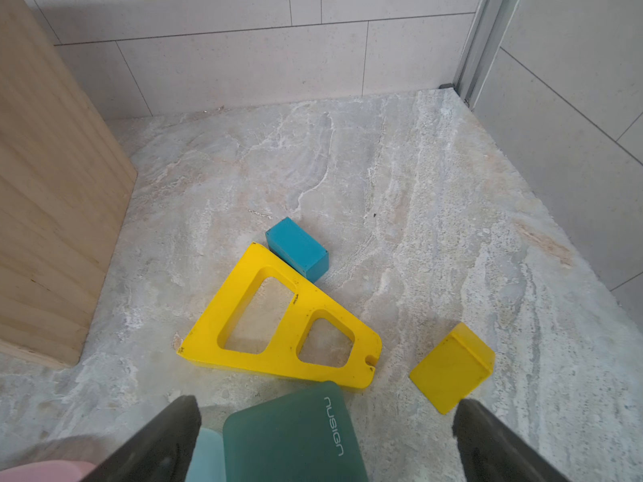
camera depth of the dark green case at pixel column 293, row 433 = 145 mm
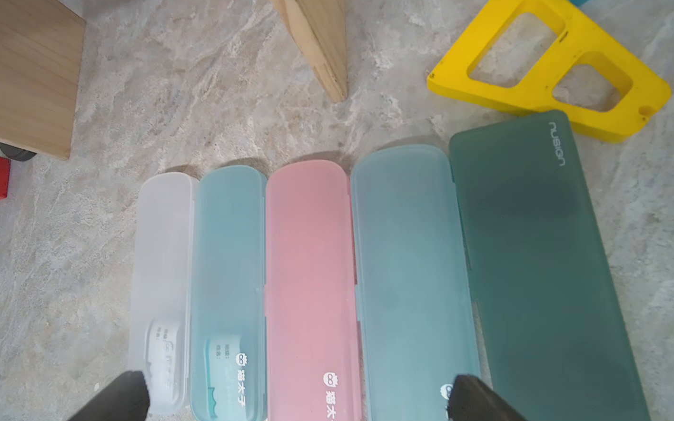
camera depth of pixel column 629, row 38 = 241 mm
